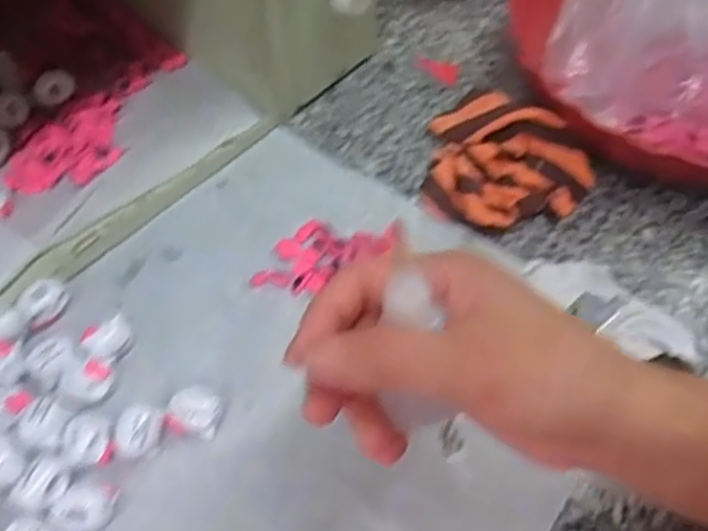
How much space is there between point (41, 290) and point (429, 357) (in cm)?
23.8

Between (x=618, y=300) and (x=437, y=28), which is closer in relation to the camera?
(x=618, y=300)

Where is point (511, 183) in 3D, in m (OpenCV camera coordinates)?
(0.099, -0.051, 0.412)

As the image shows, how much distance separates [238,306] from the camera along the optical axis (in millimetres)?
368

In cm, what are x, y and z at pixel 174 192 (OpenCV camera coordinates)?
(-11.3, -4.6, 41.2)

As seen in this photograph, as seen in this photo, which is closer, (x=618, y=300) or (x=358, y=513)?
(x=358, y=513)

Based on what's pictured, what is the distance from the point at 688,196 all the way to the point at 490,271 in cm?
24.8

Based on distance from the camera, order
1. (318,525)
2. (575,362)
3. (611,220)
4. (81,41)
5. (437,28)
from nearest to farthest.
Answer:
1. (575,362)
2. (318,525)
3. (611,220)
4. (81,41)
5. (437,28)

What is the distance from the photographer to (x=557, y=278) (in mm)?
374

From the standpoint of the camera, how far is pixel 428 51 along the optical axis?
1.653 feet

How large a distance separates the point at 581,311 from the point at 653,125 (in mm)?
136

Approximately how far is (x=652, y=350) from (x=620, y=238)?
8.2 centimetres

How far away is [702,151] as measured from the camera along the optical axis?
1.308 ft

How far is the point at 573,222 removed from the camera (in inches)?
15.96

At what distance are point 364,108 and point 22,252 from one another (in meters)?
0.241

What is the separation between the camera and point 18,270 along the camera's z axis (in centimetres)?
35.7

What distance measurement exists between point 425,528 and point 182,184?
249mm

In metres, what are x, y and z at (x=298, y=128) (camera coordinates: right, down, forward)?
(-0.038, -0.095, 0.455)

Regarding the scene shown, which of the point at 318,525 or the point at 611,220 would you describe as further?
the point at 611,220

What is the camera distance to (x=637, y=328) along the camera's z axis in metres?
0.356

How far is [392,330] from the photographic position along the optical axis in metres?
0.221

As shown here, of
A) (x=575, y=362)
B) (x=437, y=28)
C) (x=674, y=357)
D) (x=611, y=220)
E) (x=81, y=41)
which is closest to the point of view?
(x=575, y=362)

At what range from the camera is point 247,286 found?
377mm
